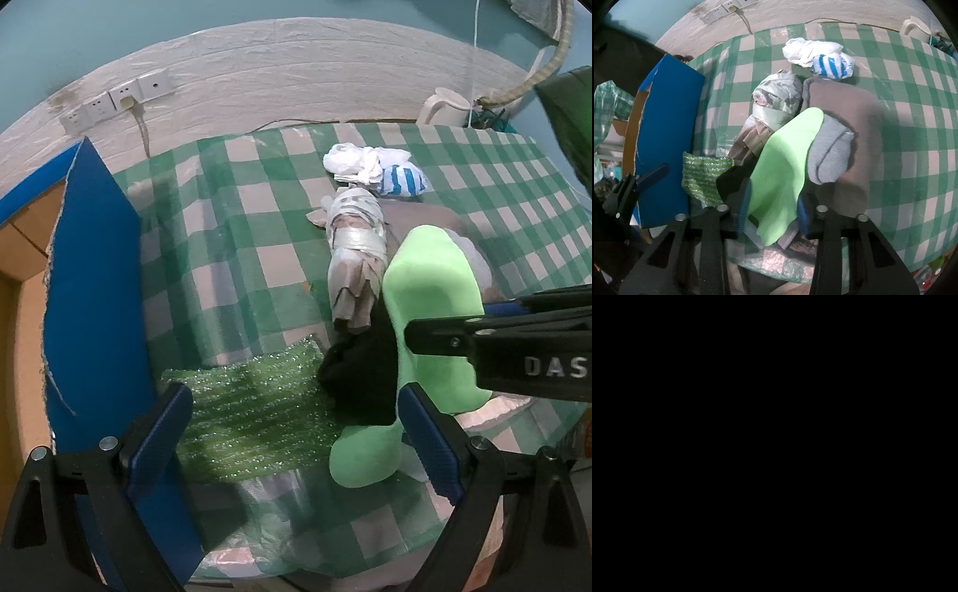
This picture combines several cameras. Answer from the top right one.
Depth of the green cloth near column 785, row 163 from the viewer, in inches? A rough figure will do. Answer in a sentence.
From where the picture was taken, the green cloth near column 785, row 163 is about 5 in away.
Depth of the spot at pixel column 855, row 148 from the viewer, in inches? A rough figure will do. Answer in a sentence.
From where the picture was taken, the spot at pixel column 855, row 148 is about 5 in away.
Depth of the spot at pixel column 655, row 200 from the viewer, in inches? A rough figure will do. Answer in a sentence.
From where the picture was taken, the spot at pixel column 655, row 200 is about 6 in away.
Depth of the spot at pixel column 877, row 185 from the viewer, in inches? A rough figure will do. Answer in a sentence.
From where the picture was taken, the spot at pixel column 877, row 185 is about 5 in away.
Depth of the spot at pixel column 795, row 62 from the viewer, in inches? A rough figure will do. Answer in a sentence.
From where the picture was taken, the spot at pixel column 795, row 62 is about 6 in away.
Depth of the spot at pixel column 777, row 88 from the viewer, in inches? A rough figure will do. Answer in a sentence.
From where the picture was taken, the spot at pixel column 777, row 88 is about 5 in away.
